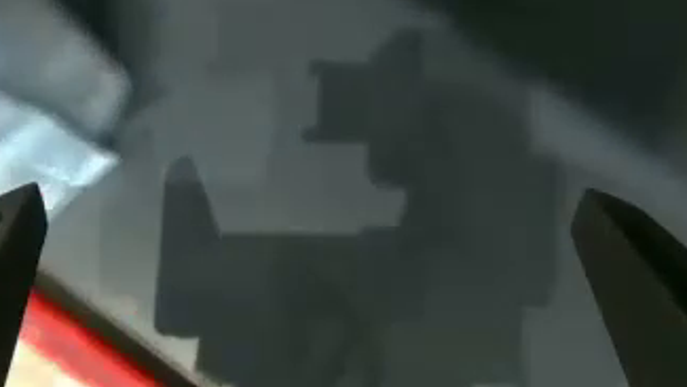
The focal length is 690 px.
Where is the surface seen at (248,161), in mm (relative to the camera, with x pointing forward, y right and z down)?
(216, -30, -10)

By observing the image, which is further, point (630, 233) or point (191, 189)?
point (191, 189)

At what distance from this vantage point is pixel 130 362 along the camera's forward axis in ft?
0.667

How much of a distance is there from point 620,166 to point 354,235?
8.4 cm

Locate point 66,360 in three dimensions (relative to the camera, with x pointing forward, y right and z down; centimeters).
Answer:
(19.9, -8.3, 5.0)

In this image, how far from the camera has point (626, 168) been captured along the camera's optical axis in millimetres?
225

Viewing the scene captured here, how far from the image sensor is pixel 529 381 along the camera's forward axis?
210 millimetres

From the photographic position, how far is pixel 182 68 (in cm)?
22.0

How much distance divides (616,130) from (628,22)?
3.5cm

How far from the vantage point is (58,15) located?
176mm

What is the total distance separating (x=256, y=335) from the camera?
0.207 m

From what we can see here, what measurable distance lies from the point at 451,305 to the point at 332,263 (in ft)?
0.123

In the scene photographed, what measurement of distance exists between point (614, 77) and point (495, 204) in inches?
2.16

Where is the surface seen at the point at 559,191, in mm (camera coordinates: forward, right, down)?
(222, 64, 0)

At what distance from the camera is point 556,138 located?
0.738 feet

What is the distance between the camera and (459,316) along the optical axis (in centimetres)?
21.2

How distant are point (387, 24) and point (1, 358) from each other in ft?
0.540

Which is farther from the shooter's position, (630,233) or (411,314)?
(411,314)

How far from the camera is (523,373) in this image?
21.1cm

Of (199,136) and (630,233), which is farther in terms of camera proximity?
(199,136)
